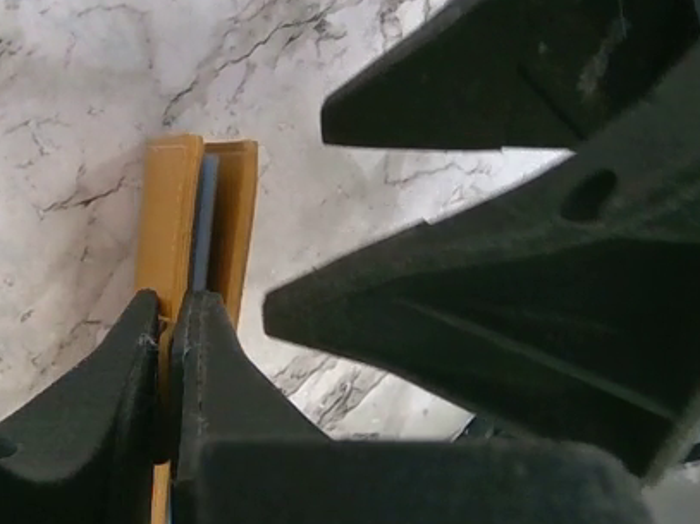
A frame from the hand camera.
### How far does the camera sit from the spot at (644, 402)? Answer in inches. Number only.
6

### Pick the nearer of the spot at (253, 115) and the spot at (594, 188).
spot at (594, 188)

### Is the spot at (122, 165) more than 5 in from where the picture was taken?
Yes.

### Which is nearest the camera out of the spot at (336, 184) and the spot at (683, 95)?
spot at (683, 95)

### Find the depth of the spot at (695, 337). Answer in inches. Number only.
5

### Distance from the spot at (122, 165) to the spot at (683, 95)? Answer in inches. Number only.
7

